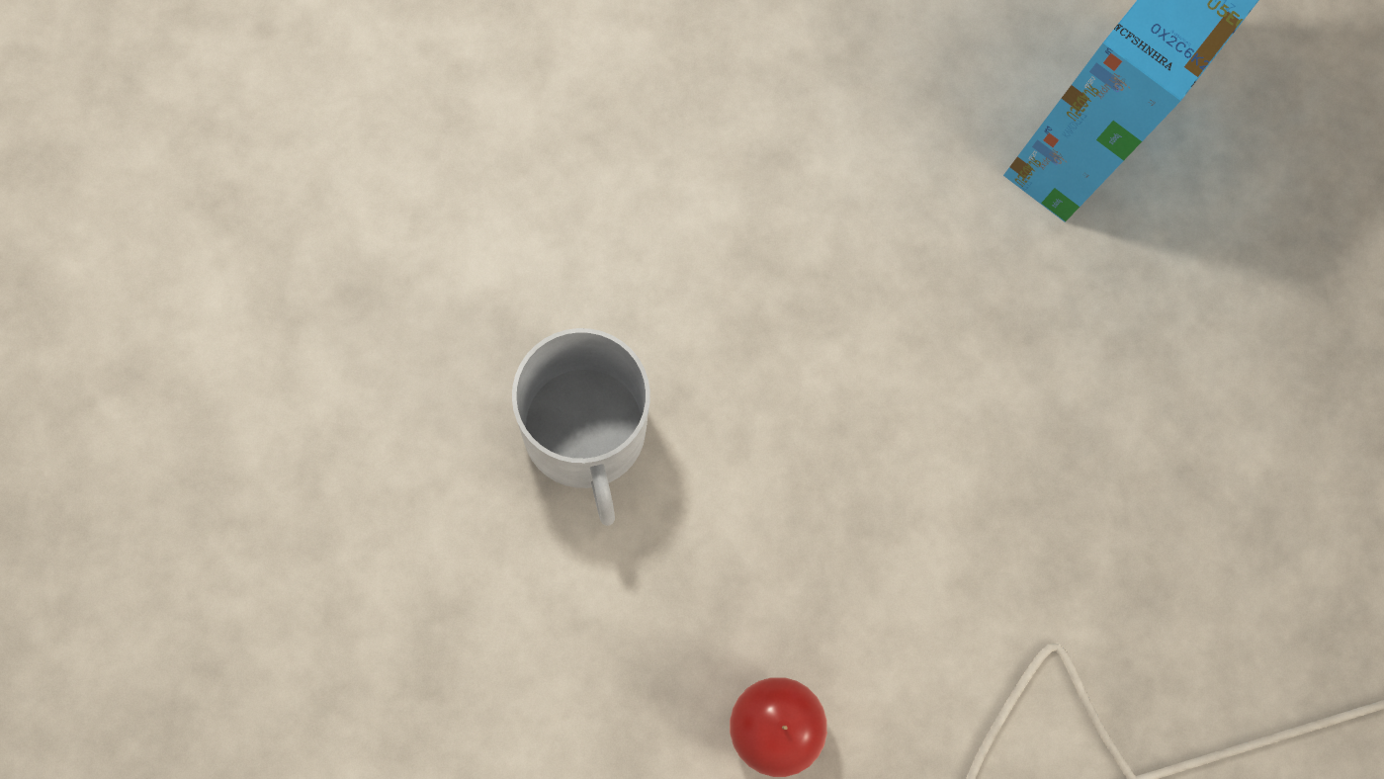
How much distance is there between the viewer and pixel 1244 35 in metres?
1.152

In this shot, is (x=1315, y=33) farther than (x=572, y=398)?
Yes

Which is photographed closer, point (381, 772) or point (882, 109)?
point (381, 772)

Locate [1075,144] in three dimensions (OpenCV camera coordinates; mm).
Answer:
(272, -174, 1006)

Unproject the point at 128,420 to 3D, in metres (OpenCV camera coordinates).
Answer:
(-0.412, 0.023, 1.033)

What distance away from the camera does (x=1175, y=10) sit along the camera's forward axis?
89.5 centimetres

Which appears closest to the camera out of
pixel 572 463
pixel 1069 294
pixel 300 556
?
pixel 572 463

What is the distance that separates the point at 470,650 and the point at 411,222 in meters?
0.325

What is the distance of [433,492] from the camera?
1.034 metres

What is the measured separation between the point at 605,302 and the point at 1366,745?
64.8 cm

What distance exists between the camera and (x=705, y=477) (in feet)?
3.439

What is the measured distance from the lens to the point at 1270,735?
3.372 feet

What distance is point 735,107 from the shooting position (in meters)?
1.113

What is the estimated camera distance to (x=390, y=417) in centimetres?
104.4

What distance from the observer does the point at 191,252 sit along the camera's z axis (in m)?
1.063

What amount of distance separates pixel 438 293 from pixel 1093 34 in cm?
56.4

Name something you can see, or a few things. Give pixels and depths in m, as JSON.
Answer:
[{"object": "mug", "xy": [582, 410], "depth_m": 1.050}]

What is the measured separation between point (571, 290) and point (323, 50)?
274 millimetres
